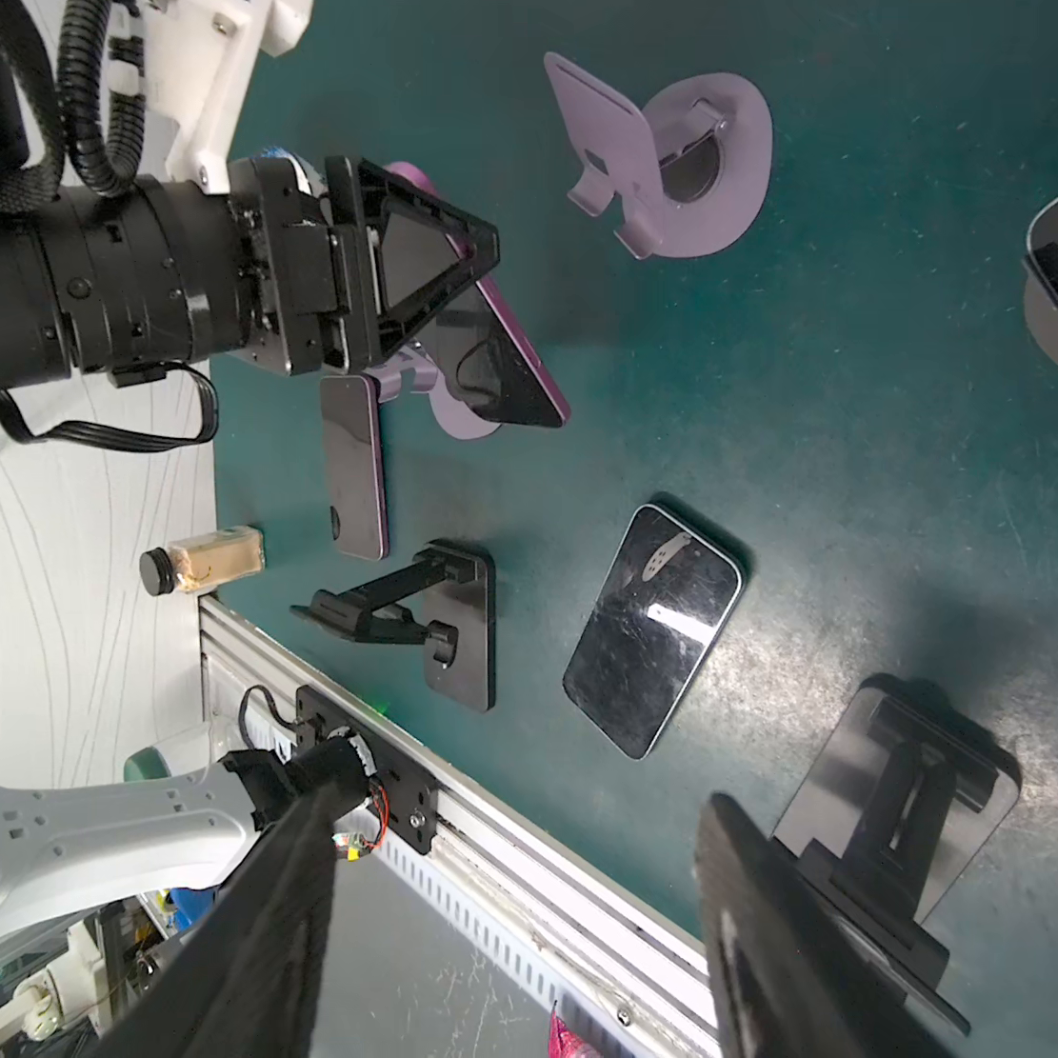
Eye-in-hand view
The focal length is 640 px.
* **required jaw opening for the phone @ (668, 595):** 7.0 cm
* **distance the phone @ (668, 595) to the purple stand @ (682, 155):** 22.4 cm
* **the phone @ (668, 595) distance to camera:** 37.2 cm
